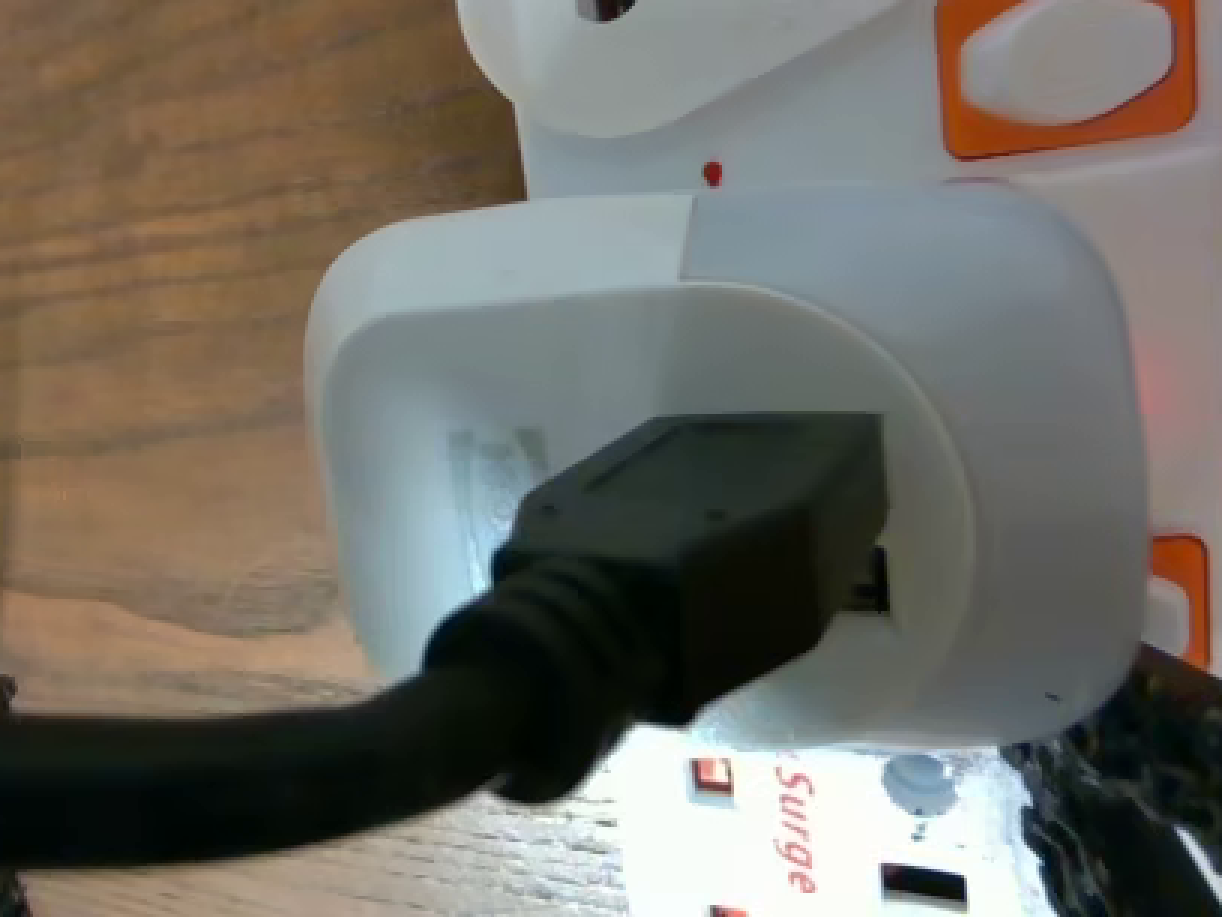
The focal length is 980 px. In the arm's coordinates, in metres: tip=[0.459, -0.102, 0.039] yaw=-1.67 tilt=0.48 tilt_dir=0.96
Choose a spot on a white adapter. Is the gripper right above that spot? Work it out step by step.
White adapter: pixel (531, 322)
Going straight down, the gripper lands at: (619, 554)
Error right in the picture ~ 0.010 m, after correcting for the viewing angle (in raw pixels, the point is left of the landing spot)
Error up in the picture ~ 0.042 m
Picture right, in the arm's axes = (cos(yaw), sin(yaw)) = (cos(-1.67), sin(-1.67)) = (-0.099, -0.995)
Picture up, in the arm's axes = (-sin(yaw), cos(yaw)) = (0.995, -0.099)
Move = error right * picture right + error up * picture up = 0.010 * (-0.099, -0.995) + 0.042 * (0.995, -0.099) = (0.041, -0.014) m
Target = tip + move = (0.459, -0.102) + (0.041, -0.014) = (0.500, -0.116) m
Length of the move = sqrt(0.041**2 + (-0.014)**2) = 0.043 m
Lined up (within 0.02 m)? 0.043 >= 0.02, so no
